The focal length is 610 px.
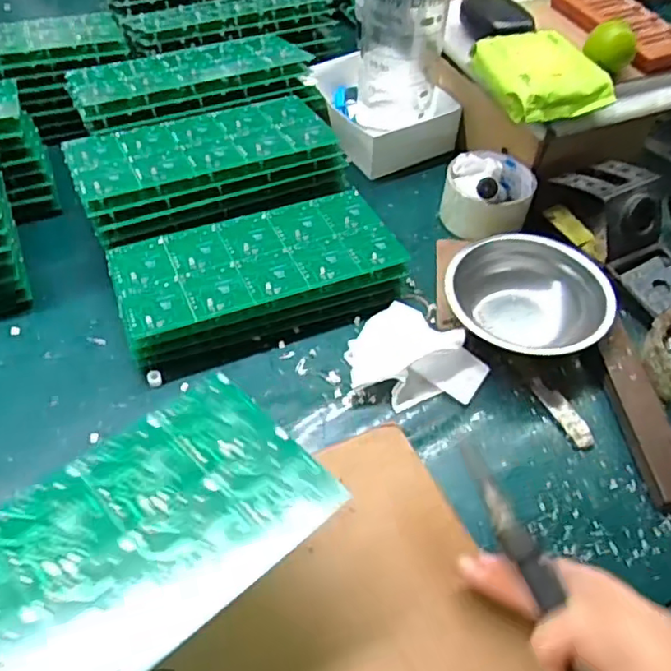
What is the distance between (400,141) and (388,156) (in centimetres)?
1.9

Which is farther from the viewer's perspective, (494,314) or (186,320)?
(494,314)

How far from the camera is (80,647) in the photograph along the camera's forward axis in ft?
0.799

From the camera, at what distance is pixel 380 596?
349 millimetres

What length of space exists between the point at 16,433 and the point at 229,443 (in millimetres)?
206

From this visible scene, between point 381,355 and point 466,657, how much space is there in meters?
0.217

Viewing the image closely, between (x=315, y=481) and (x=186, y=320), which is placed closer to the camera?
(x=315, y=481)

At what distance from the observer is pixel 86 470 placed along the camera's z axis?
30.0 centimetres

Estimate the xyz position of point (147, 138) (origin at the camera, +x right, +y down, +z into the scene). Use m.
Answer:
(-0.170, -0.178, 0.552)

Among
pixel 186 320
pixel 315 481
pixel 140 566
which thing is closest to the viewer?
pixel 140 566

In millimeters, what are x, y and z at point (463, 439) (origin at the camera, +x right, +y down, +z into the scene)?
(93, 75, 443)

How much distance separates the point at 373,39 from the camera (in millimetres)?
590

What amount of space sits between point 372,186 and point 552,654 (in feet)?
1.590

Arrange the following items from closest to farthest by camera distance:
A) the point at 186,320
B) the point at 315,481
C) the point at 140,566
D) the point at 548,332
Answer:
the point at 140,566 < the point at 315,481 < the point at 186,320 < the point at 548,332

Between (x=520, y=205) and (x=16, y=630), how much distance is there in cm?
51.3

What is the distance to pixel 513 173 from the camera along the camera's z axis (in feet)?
2.019

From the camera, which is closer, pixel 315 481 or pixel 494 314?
pixel 315 481

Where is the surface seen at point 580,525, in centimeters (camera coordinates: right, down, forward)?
(16.1, 12.5, 40.2)

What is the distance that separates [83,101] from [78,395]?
28.2 centimetres

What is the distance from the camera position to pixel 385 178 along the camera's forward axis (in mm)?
659

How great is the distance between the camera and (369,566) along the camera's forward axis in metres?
0.360

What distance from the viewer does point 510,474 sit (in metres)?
0.423

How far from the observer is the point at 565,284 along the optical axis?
1.681 ft
